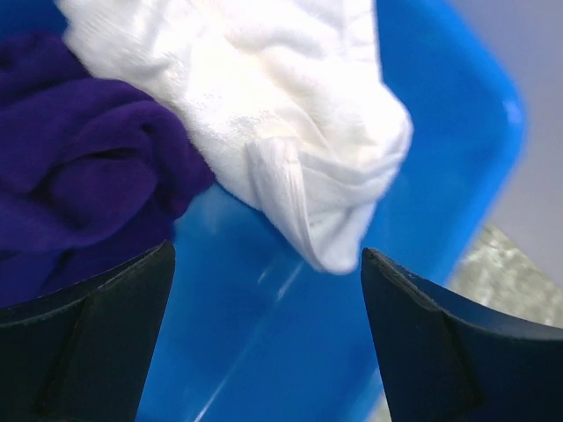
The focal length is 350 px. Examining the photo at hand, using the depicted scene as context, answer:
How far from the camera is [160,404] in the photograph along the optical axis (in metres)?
0.266

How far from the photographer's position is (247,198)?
0.826 ft

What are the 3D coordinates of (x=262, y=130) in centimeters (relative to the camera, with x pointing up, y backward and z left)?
(5.0, -21.0, 1.1)

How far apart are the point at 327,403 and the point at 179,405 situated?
0.133m

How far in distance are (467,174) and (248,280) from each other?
0.180 m

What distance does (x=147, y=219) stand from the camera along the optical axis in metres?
0.225

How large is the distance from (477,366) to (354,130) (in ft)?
0.561

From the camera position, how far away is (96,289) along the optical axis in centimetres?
9.3

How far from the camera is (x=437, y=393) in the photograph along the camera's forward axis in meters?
0.077

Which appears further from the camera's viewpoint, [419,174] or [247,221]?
[247,221]

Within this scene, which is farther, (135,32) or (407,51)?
(407,51)

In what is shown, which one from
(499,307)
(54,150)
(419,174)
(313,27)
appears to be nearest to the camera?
(54,150)

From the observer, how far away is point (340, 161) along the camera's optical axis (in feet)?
0.694

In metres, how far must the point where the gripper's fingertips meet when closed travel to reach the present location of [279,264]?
0.148

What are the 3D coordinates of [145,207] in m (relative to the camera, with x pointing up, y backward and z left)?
(0.003, -0.219, 0.086)

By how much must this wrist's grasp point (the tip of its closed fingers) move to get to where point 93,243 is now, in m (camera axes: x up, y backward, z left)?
(0.003, -0.014, 0.083)

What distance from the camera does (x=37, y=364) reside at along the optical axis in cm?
6.8

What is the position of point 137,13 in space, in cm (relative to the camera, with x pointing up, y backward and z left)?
(9.8, -16.7, 7.0)

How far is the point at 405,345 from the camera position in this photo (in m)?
0.097

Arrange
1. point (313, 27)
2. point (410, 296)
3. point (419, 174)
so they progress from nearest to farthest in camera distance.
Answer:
point (410, 296)
point (313, 27)
point (419, 174)

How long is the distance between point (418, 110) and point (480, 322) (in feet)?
0.701

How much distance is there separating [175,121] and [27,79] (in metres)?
0.071

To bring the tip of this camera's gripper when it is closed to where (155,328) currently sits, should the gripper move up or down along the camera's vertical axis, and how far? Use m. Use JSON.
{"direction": "down", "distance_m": 0.026}

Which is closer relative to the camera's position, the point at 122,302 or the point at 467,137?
the point at 122,302

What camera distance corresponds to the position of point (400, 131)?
0.715 feet

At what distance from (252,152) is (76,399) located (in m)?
0.157

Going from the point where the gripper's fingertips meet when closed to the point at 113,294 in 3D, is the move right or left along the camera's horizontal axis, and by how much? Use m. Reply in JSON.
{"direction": "left", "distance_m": 0.041}
